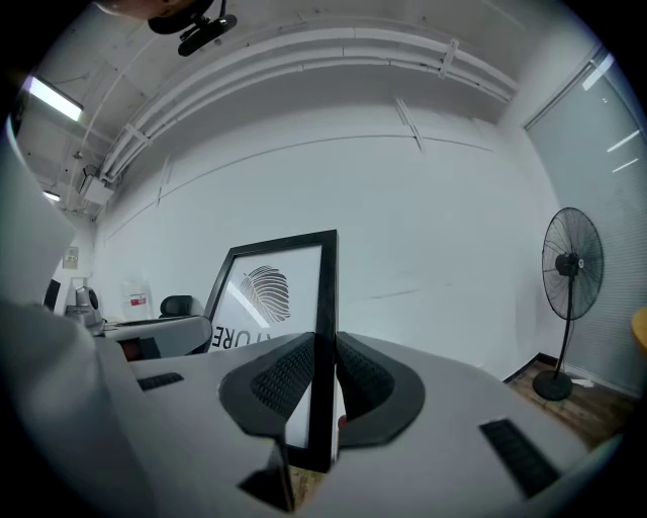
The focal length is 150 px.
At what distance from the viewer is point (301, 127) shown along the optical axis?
40.74 inches

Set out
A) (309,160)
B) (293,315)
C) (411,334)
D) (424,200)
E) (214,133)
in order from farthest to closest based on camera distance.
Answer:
(214,133)
(309,160)
(424,200)
(411,334)
(293,315)

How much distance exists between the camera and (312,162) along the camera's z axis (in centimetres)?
97.4

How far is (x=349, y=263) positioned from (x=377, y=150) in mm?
855

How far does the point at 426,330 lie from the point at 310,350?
0.987 meters

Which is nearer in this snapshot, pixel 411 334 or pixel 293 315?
pixel 293 315

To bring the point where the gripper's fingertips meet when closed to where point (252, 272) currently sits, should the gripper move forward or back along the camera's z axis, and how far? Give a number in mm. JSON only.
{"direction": "forward", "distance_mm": 43}

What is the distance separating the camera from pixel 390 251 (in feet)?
2.797

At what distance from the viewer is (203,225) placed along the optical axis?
3.287 feet

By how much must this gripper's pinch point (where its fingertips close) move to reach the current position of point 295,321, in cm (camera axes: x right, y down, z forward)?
(-1.8, 0.0, 1.5)

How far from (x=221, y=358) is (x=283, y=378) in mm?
34

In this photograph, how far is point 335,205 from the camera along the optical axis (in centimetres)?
91.9

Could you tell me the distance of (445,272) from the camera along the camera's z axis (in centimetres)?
80.2

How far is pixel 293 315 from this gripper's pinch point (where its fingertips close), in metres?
0.027

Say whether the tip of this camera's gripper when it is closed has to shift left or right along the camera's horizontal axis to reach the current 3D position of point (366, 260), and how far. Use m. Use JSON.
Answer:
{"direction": "right", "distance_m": 0.246}

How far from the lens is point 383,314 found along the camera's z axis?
811 mm

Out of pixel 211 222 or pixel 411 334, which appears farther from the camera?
pixel 211 222

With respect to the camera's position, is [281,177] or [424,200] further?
[281,177]

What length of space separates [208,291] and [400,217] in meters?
1.399

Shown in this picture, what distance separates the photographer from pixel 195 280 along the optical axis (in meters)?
0.953

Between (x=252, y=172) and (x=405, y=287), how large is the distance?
1329 mm

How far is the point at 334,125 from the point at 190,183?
139.8 cm

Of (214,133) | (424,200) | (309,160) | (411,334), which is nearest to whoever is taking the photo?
(411,334)

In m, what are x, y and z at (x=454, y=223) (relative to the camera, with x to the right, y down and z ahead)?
(0.870, -0.232, 0.833)

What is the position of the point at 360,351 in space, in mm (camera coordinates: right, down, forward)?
(20, 54, 78)

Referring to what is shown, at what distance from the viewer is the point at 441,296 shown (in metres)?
0.786

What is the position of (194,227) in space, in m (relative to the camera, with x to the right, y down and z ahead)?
(-1.063, -0.248, 1.011)
